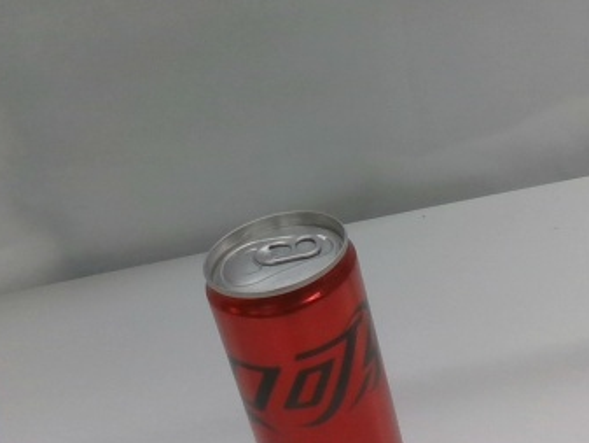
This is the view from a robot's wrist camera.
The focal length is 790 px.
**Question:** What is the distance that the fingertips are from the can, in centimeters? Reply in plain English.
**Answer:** About 13.8 centimetres.

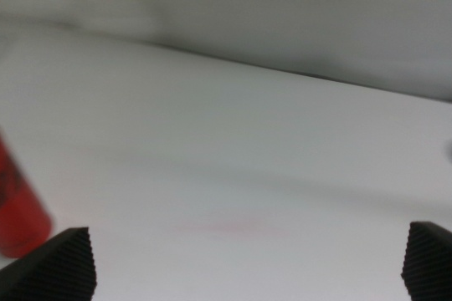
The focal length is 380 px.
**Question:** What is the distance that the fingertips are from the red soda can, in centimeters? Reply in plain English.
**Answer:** About 27.0 centimetres.

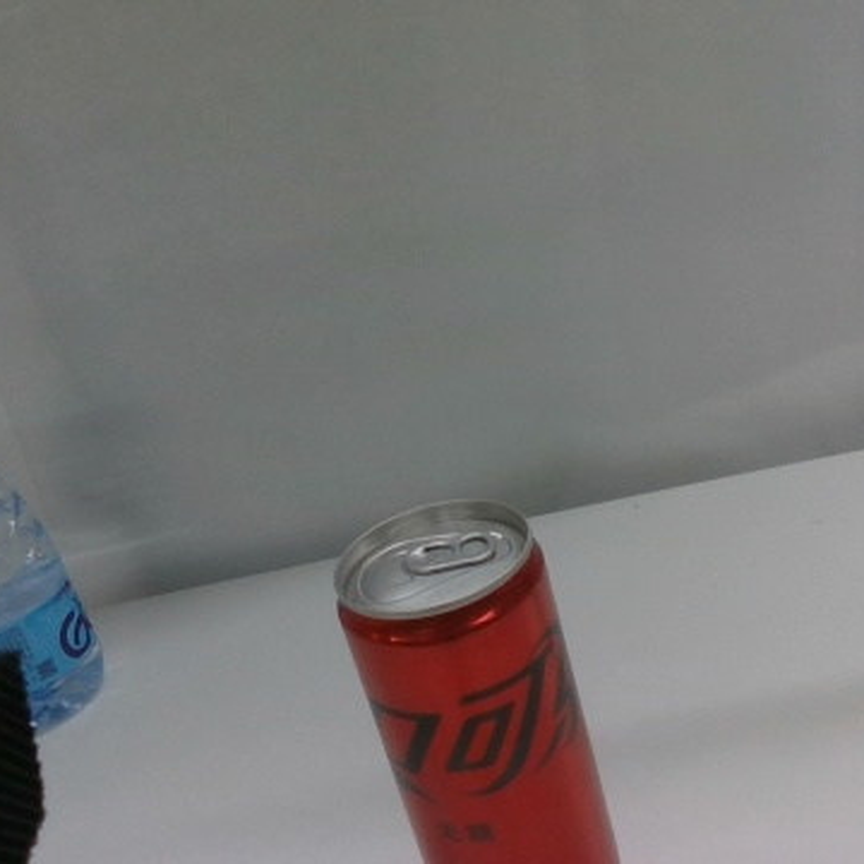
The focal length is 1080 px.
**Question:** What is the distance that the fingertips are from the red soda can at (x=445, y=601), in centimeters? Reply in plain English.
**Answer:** About 14.1 centimetres.

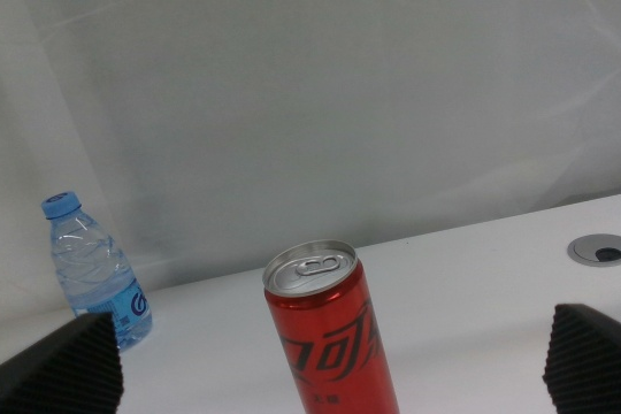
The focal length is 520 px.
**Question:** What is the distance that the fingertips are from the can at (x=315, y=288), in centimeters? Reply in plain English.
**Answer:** About 14.1 centimetres.

